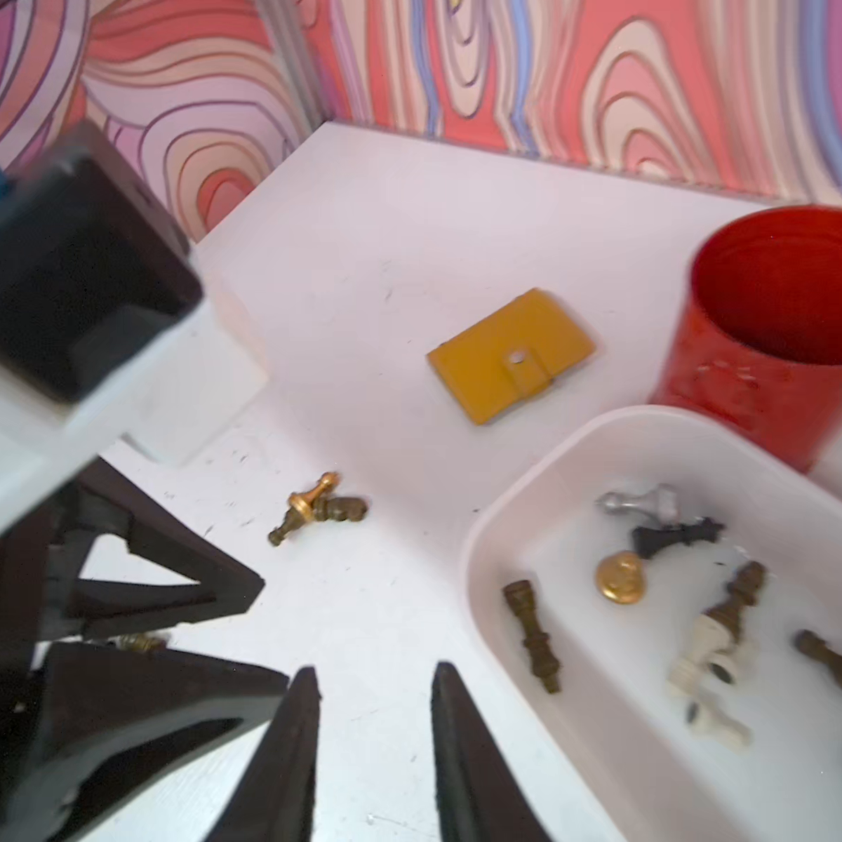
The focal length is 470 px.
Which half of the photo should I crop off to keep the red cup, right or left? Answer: left
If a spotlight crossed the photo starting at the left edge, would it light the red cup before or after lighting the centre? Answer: after
